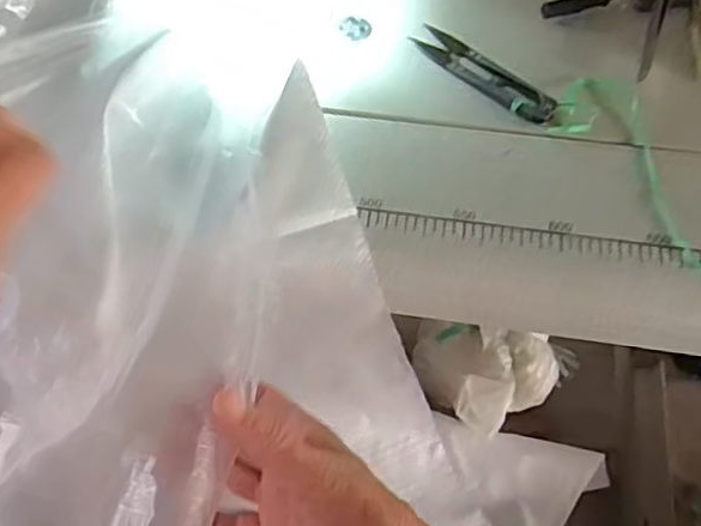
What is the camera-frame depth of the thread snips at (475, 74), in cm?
42.2
